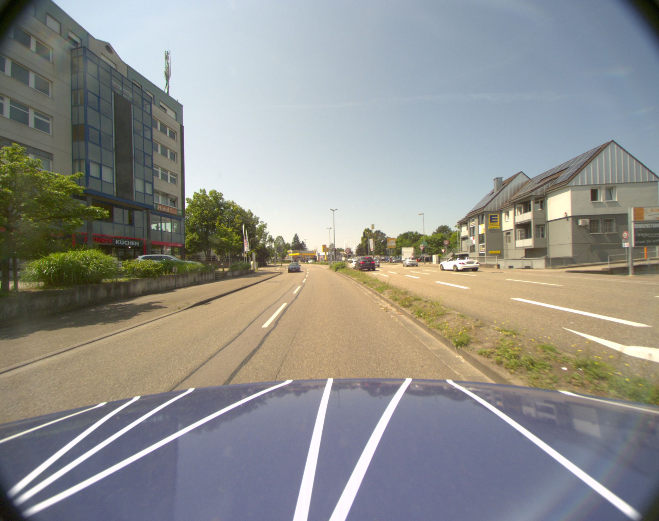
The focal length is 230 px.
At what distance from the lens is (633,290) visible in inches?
332

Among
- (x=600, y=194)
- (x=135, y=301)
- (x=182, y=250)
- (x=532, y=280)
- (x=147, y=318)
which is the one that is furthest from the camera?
(x=182, y=250)

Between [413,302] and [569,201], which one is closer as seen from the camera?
[413,302]

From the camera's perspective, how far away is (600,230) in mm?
22997

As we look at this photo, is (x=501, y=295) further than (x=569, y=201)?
No

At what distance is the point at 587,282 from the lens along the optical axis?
427 inches

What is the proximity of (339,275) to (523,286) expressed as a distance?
14.8 metres

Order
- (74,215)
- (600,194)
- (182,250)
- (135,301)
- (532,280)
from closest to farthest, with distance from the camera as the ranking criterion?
(74,215)
(135,301)
(532,280)
(600,194)
(182,250)

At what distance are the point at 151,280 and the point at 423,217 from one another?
4466cm

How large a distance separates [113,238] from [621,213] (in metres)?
50.3

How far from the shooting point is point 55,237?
22.9ft

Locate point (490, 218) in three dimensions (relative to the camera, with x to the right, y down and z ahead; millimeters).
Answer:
(23273, -6448, 33791)

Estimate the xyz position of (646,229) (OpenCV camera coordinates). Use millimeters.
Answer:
(17878, -1922, 13104)

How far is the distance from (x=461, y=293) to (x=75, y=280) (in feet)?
50.3

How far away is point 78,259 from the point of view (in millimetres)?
9552

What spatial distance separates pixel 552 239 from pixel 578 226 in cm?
265

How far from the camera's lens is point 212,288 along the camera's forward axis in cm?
1488

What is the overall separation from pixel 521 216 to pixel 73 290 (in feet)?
127

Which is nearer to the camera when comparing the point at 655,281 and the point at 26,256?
the point at 26,256

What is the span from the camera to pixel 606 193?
76.4 ft

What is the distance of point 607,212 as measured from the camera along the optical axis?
22.8 metres

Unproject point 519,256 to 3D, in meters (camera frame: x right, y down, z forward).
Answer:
(25.03, -0.82, 30.76)

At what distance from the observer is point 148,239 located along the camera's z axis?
83.5 ft
